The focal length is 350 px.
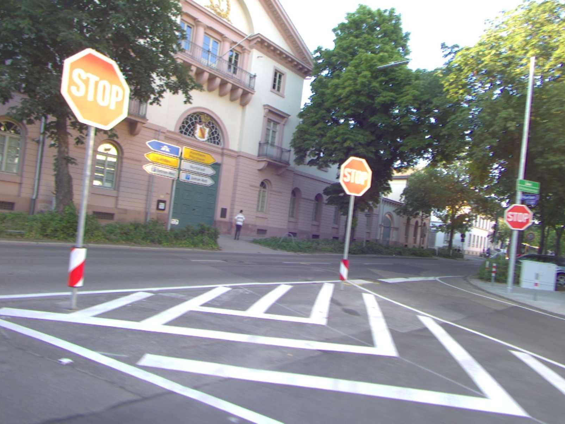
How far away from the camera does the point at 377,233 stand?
128 feet

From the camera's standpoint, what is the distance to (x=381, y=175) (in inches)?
931

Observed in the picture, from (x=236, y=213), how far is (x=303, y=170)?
26.6 ft

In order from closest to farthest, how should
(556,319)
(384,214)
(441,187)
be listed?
(556,319) < (441,187) < (384,214)

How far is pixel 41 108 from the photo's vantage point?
1139cm

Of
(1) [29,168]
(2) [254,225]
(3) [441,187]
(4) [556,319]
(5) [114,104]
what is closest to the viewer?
(5) [114,104]

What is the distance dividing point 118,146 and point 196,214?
20.1 ft

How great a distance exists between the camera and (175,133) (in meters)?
20.5

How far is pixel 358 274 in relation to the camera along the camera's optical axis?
41.9 ft

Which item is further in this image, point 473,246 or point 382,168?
point 473,246

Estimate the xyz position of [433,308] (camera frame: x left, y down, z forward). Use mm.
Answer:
(-3447, 2122, 7874)

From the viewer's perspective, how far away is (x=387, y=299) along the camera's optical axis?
8299 millimetres

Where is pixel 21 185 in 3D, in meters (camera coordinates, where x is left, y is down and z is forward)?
(11.82, -1.15, 15.83)

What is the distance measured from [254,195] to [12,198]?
1364 cm

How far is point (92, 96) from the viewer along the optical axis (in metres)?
4.50

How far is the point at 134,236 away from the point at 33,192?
658 centimetres

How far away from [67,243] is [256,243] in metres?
11.2

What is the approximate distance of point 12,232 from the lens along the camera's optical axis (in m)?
10.5

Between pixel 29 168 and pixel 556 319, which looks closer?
pixel 556 319

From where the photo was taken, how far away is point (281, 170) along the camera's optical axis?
2595cm

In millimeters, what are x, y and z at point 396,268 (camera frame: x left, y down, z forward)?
(-5754, 2752, 17452)

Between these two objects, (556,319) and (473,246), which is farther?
(473,246)

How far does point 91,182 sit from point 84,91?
14514mm
